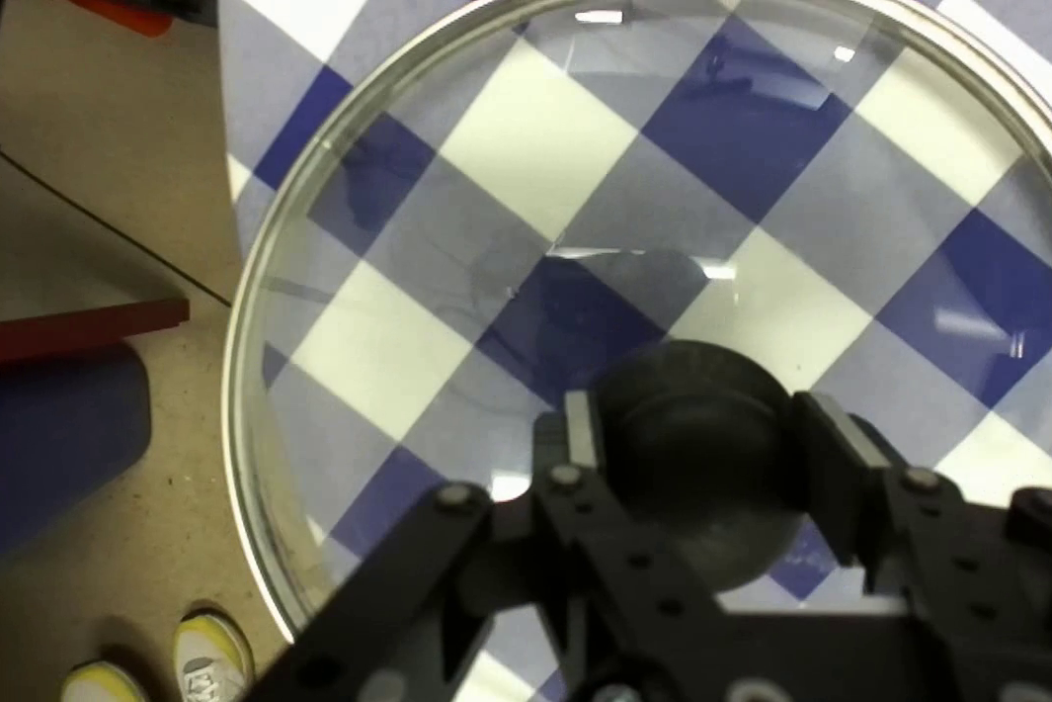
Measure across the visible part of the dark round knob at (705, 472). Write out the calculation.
True span ≈ 5.6 cm
Endpoints: (680, 339), (727, 589)
Span in the image = √((727 - 680)² + (589 - 339)²) = 254 px
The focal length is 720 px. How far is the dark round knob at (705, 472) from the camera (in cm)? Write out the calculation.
Depth = focal length × true span / span in the image = 720 × 5.6 / 254 = 15.9 cm
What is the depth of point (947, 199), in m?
0.206
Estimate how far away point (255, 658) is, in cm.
112.9
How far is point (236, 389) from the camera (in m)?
0.208
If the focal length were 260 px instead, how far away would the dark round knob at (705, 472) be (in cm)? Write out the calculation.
Depth = focal length × true span / span in the image = 260 × 5.6 / 254 = 5.7 cm
